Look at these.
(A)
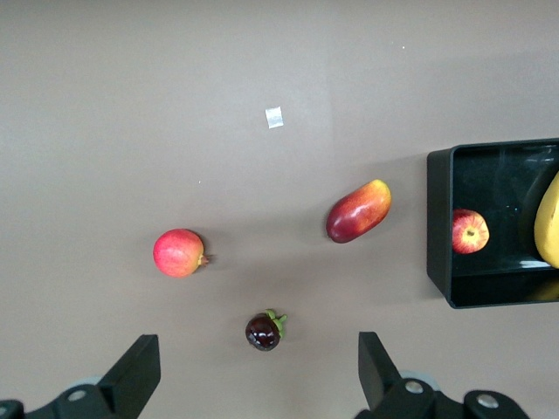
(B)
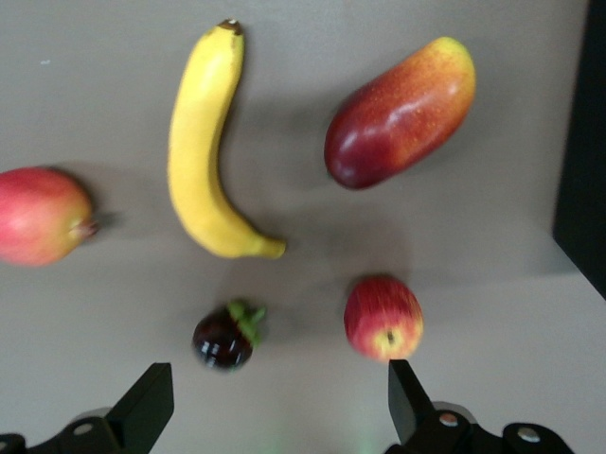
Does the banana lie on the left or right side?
Left.

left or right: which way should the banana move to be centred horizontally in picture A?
Left.

